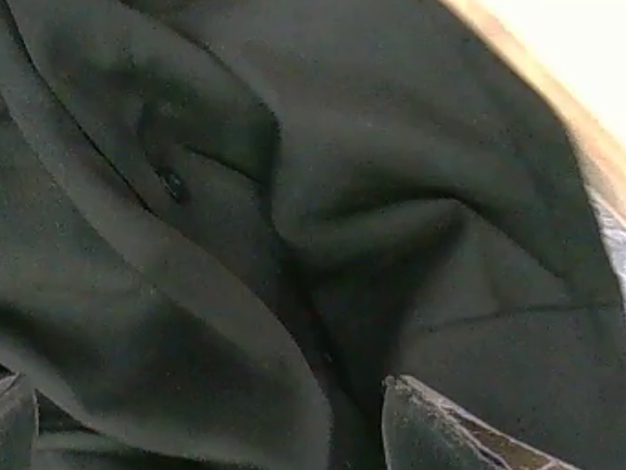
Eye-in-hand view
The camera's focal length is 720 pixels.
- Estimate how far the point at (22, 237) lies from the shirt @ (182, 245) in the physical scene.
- 5.0 centimetres
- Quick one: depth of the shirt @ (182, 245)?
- 18.1 centimetres, roughly.
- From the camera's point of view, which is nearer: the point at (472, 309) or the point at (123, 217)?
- The point at (123, 217), it seems.
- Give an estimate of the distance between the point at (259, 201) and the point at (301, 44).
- My estimate is 4.6 centimetres.
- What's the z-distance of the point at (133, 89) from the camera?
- 20.3 centimetres.
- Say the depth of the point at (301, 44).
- 20.3 centimetres from the camera.
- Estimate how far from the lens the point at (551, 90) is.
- It's 22.5 centimetres away.
